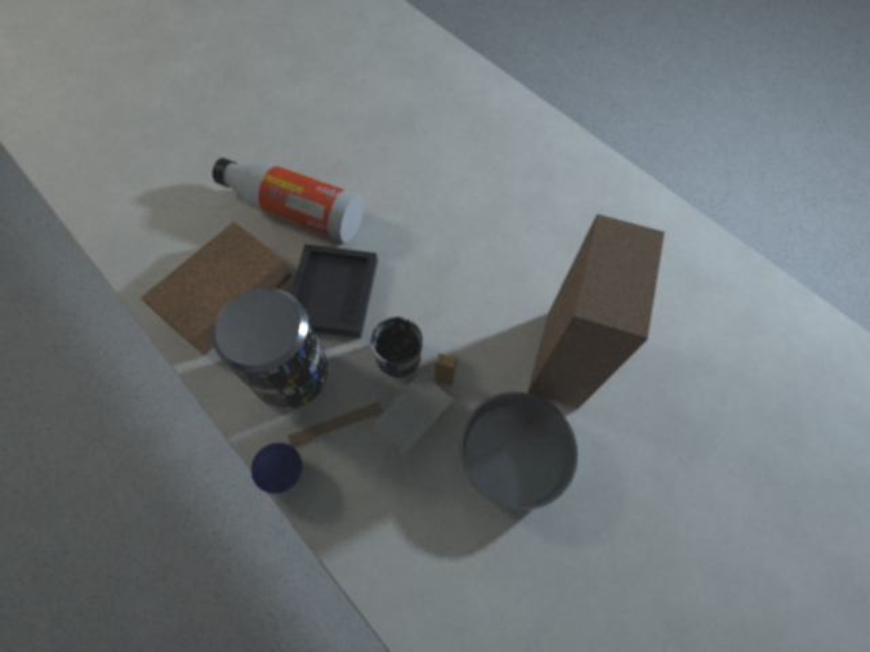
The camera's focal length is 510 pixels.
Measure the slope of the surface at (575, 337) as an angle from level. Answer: approximately 90 deg
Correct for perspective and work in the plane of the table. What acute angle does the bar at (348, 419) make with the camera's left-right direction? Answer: approximately 22 deg
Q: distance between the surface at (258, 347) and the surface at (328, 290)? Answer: approximately 152 mm
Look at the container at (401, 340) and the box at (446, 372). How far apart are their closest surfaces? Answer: approximately 18 mm
